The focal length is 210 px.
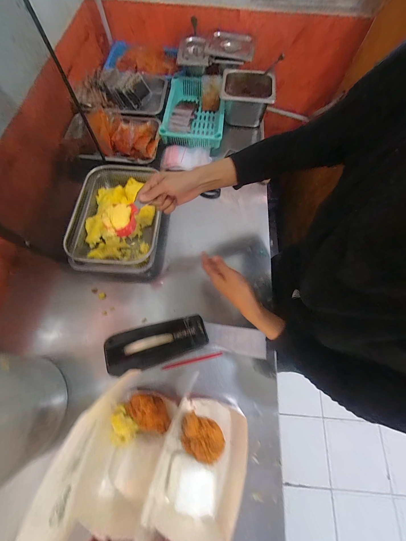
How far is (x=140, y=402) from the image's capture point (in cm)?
38.3

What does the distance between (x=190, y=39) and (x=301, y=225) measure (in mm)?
933

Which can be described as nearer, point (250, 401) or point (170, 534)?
point (170, 534)

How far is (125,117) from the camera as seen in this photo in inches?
27.29

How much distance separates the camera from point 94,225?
0.544 m

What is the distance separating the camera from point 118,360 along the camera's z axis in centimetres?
38.5

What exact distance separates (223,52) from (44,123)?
2.436 ft

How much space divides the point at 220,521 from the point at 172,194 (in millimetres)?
572

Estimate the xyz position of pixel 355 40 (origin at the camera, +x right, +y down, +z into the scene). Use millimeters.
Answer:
(617, -931, 833)

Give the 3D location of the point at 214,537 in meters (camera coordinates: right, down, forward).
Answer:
(0.018, 0.426, 0.329)

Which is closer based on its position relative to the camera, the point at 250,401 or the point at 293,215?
the point at 250,401

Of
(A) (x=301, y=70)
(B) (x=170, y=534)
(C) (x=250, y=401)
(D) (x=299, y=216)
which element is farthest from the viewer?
(A) (x=301, y=70)

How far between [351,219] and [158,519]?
26.28 inches

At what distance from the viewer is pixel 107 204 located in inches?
22.81

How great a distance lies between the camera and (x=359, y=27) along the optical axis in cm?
82.2

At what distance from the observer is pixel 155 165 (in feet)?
2.197

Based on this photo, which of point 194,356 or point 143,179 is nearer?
point 194,356

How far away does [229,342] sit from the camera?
0.464 m

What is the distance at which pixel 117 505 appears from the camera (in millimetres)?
365

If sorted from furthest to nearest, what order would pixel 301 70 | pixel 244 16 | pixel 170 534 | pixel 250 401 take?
1. pixel 244 16
2. pixel 301 70
3. pixel 250 401
4. pixel 170 534

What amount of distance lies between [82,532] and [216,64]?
1.334m

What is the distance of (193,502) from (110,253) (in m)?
0.522

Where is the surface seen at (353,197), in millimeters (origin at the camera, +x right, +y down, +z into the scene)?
(322, -157, 441)
